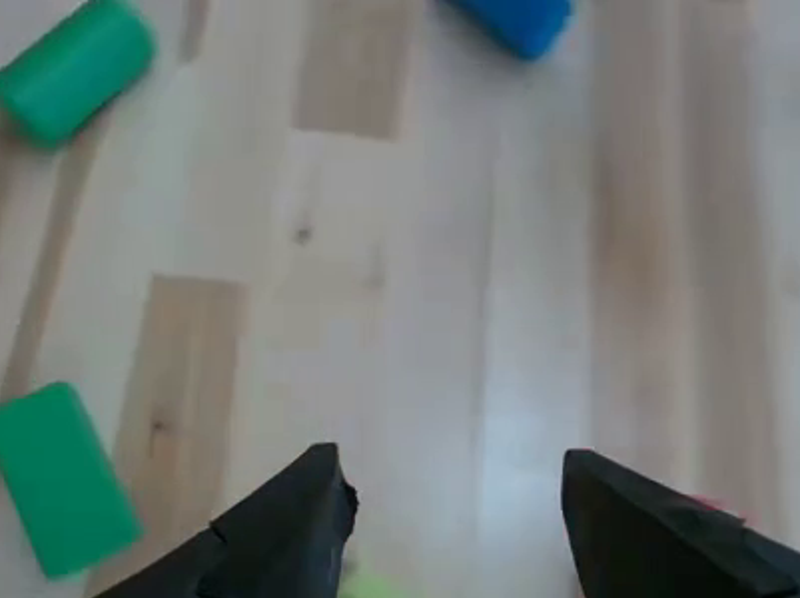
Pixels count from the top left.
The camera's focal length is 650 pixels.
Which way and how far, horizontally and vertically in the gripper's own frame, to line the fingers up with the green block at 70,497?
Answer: left 4.6 inches, down 2.3 inches
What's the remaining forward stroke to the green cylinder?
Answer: 6.9 inches
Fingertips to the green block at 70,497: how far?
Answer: 6.1 inches
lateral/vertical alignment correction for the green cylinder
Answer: left 5.0 inches, up 3.0 inches
